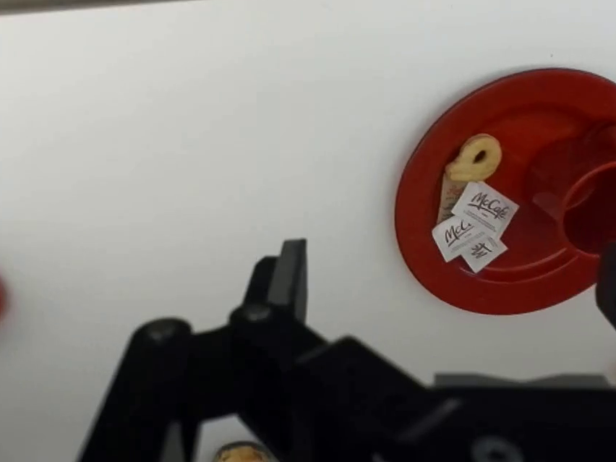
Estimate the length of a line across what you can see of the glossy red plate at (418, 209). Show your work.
Real size: about 26.0 cm
Edges: (449, 304), (592, 74)
Size in pixels = sqrt((592 - 449)^2 + (304 - 74)^2) = 271 px
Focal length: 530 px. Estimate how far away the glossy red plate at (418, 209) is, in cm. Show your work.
Distance from the camera = focal length * real size / size in pixels = 530 * 26.0 / 271 = 50.8 cm
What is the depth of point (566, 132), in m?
0.499
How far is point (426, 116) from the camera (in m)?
0.479
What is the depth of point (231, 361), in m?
0.112
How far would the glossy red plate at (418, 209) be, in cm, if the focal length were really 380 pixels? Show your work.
Distance from the camera = focal length * real size / size in pixels = 380 * 26.0 / 271 = 36.5 cm
